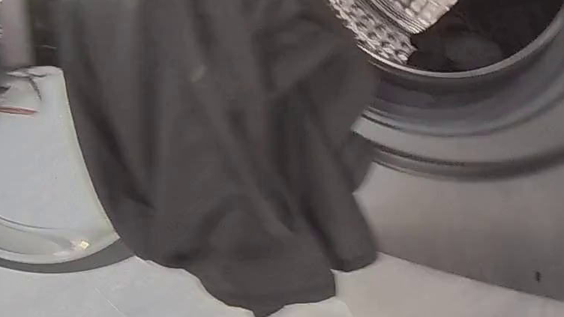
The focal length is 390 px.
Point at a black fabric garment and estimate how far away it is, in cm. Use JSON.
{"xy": [220, 89], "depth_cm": 19.9}
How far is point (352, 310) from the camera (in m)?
0.578
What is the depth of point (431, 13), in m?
0.594
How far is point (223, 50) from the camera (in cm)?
20.0
